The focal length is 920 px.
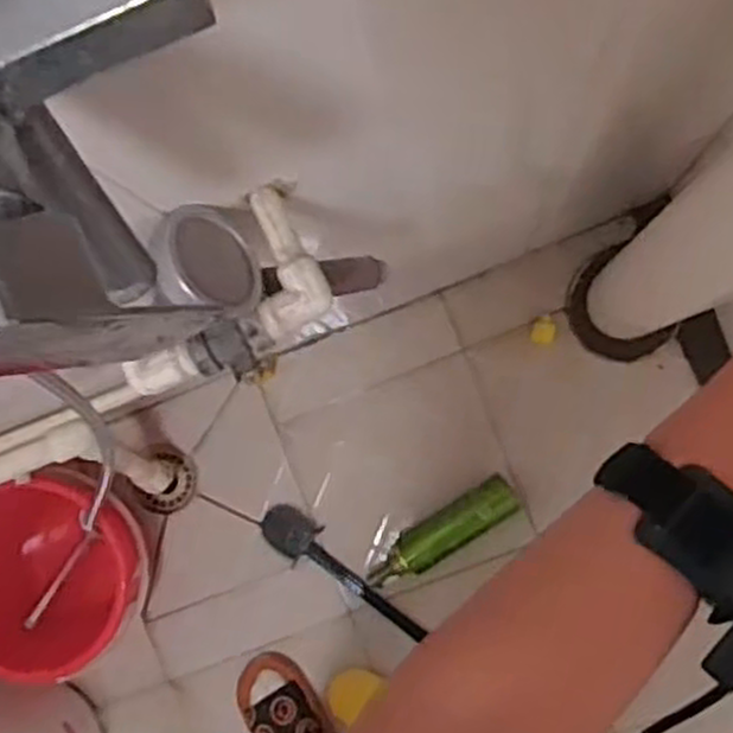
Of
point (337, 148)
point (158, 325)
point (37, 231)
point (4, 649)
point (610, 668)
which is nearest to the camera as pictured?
point (37, 231)

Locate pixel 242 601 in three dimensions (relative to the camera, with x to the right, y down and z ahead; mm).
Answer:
(-187, 354, 1372)

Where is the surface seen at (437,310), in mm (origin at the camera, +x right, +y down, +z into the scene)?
(104, -82, 1368)

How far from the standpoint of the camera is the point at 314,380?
136.2 cm

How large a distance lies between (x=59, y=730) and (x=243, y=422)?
0.51 meters

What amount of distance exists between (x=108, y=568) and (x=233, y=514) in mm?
198

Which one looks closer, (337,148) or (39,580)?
(337,148)

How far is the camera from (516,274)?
1358 millimetres

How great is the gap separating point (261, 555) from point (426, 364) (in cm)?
37.8

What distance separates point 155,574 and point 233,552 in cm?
11.7

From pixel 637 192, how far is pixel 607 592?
103.5 cm

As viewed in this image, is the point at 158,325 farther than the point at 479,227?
No

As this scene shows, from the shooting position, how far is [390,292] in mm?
1356

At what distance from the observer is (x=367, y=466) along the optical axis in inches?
54.21

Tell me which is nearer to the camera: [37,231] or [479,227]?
[37,231]

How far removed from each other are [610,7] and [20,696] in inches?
45.59

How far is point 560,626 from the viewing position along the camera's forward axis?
0.34 meters

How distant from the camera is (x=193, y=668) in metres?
1.36

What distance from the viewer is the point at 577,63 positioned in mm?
623

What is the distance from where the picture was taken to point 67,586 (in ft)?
4.33

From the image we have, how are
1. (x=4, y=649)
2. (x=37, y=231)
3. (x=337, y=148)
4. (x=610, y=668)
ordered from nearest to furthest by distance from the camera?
(x=37, y=231), (x=610, y=668), (x=337, y=148), (x=4, y=649)

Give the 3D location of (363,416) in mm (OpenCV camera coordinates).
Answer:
(-4, 76, 1374)

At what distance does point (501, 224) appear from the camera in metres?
1.30
